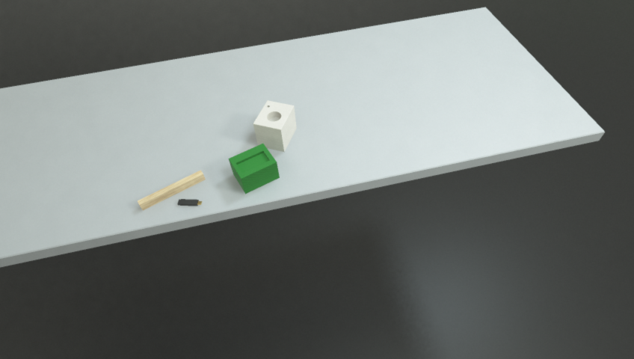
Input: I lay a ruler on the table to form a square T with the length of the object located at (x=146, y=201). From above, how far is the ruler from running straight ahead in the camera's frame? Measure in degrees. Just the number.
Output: 34
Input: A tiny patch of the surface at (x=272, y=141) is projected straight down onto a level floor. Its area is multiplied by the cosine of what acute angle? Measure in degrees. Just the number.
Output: 90
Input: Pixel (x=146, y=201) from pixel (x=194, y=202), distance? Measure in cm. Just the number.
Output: 9
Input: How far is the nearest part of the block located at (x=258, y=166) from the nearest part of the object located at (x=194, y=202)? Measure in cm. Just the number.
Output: 8
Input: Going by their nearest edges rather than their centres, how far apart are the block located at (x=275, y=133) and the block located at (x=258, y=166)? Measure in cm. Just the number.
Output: 3
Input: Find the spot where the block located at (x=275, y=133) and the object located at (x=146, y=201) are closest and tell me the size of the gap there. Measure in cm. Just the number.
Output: 13
